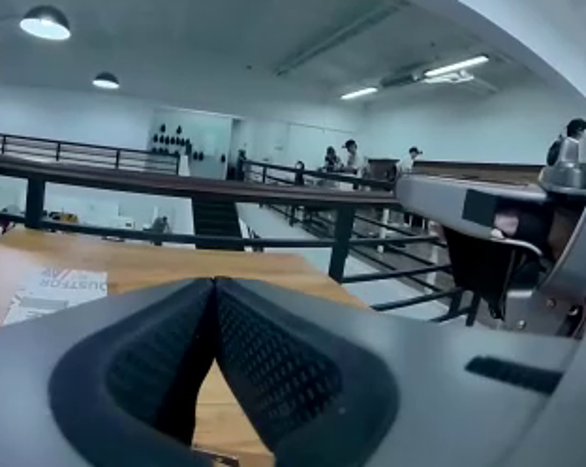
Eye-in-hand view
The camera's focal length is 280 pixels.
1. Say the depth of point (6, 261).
0.527 meters
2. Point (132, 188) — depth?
0.957 meters
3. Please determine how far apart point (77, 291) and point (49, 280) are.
0.076 meters
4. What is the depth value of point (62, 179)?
0.833 meters
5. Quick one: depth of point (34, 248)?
0.640 meters
